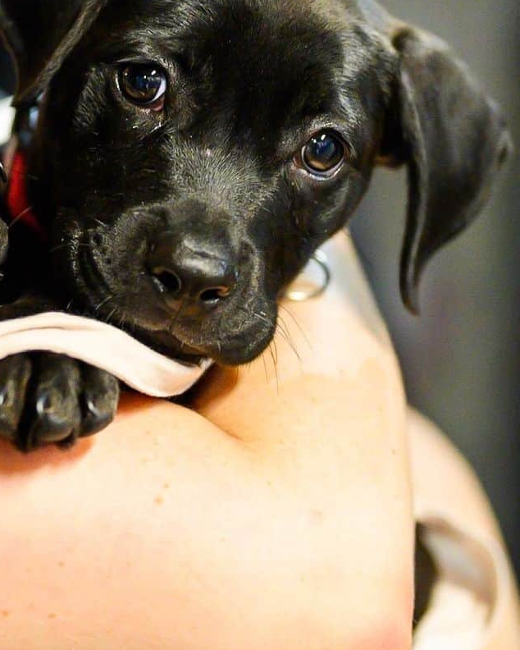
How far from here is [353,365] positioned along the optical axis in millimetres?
1129

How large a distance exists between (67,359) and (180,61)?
0.48 metres

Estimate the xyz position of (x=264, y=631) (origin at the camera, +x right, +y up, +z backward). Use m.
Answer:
(0.00, -0.24, -0.85)

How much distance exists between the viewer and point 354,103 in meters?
1.38

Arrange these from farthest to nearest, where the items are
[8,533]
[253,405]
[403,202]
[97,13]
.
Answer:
[403,202] > [97,13] > [253,405] > [8,533]

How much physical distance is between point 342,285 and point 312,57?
28 centimetres

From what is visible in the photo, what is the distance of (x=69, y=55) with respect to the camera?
1.30 metres

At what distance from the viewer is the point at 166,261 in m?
1.13

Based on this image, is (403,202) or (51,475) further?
(403,202)

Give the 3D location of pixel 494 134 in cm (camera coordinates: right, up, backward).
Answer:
(32, 26, -153)

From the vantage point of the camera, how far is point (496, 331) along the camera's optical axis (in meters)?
3.48

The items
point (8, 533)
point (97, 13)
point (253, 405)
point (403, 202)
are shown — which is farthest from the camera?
point (403, 202)

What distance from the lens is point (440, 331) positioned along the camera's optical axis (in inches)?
134

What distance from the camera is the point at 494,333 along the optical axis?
3.48m

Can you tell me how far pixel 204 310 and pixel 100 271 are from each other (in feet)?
0.38

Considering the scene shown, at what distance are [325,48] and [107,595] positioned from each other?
765mm

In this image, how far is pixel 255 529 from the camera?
87 centimetres

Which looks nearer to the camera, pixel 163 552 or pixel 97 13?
pixel 163 552

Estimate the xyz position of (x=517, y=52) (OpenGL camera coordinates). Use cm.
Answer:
(78, 83, -337)

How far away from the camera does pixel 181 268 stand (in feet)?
3.67

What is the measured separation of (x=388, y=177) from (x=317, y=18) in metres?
1.91

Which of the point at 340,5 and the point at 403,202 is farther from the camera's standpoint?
the point at 403,202

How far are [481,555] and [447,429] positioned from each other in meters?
2.27
